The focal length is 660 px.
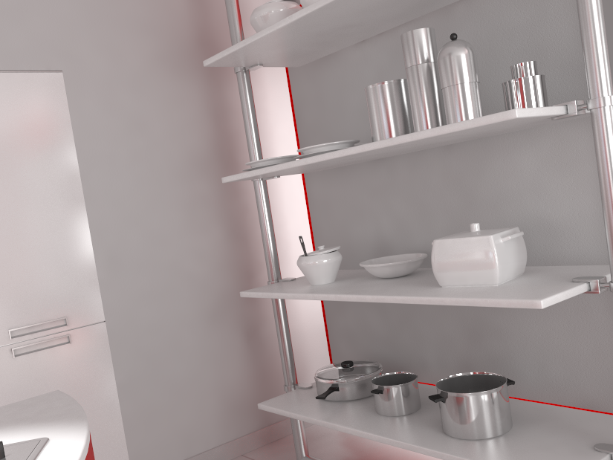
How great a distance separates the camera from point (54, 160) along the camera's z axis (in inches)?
117

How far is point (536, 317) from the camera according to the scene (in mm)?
2444

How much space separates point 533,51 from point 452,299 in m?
0.95

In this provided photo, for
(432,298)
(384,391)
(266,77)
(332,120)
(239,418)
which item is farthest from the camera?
(266,77)

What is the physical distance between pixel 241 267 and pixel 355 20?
1.54 m

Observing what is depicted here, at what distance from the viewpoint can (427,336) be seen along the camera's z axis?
113 inches

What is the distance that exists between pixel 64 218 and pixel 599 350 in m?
2.26

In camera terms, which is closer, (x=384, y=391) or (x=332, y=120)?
(x=384, y=391)

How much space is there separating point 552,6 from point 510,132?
1.45 ft

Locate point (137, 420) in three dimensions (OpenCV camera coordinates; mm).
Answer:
(-812, 912, 3127)

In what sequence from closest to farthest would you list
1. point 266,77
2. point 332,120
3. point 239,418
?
point 332,120
point 239,418
point 266,77

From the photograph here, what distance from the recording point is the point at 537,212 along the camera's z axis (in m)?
2.38

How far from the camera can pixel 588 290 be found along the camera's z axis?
191cm

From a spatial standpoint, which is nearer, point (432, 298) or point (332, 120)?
point (432, 298)

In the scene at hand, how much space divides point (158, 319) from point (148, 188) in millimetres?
647

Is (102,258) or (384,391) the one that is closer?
(384,391)

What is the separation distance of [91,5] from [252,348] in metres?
1.90

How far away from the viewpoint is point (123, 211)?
10.3ft

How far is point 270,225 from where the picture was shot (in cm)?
311

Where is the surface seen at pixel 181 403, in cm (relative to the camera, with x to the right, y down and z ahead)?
(-63, 87, 328)

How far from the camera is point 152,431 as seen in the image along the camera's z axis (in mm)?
3173

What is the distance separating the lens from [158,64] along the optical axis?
3.31 meters

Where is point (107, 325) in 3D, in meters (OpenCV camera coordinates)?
(-0.93, 0.45, 3.06)
